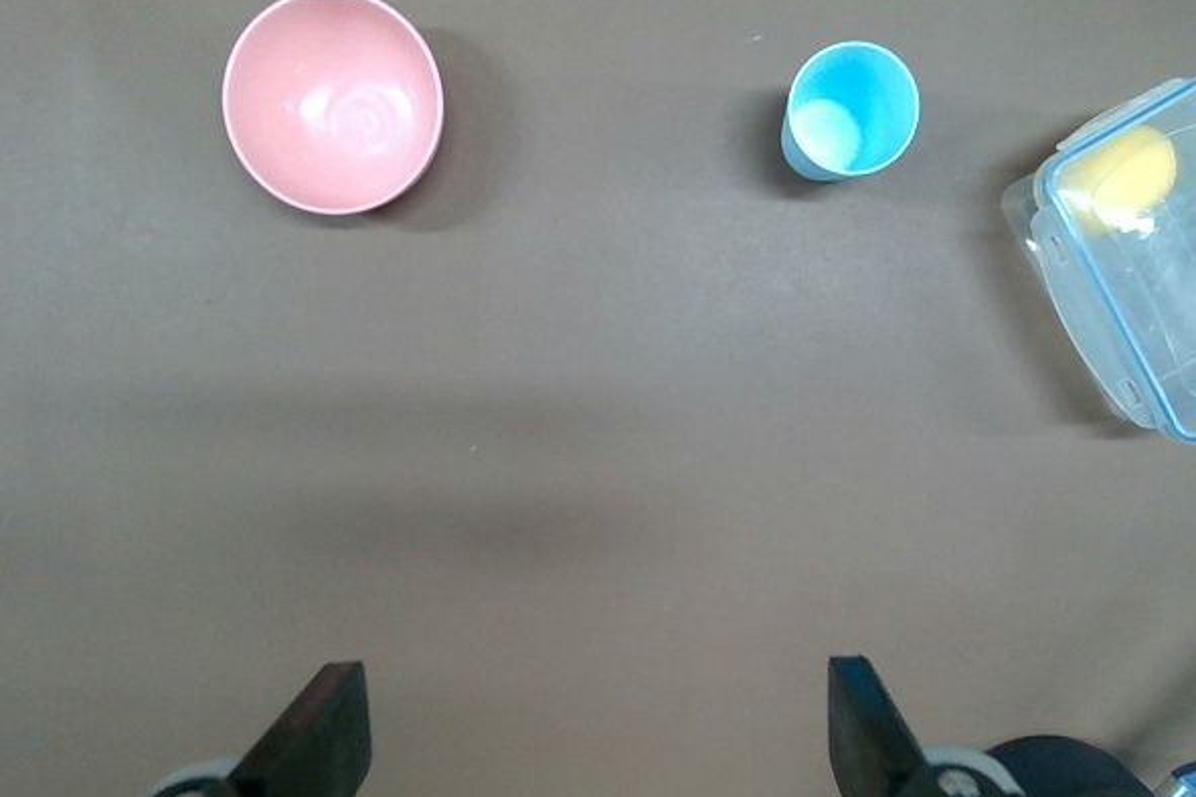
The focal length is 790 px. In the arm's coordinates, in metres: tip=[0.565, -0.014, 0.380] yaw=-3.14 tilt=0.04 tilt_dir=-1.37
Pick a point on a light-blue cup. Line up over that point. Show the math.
Light-blue cup: pixel (852, 102)
Spot straight below the gripper: (636, 429)
Gap right in the image ≈ 0.145 m
Gap up in the image ≈ 0.217 m
Image right, in the arm's axes = (cos(yaw), sin(yaw)) = (cos(-3.14), sin(-3.14)) = (-1.000, -0.002)
Image up, in the arm's axes = (-sin(yaw), cos(yaw)) = (0.002, -1.000)
Move = gap right * image right + gap up * image up = 0.145 * (-1.000, -0.002) + 0.217 * (0.002, -1.000) = (-0.145, -0.217) m
New position = tip + move = (0.565, -0.014) + (-0.145, -0.217) = (0.420, -0.231) m
Distance to move = sqrt((-0.145)^2 + (-0.217)^2) = 0.261 m
Lined up before moving (within 0.02 m)? 0.261 >= 0.02, so no
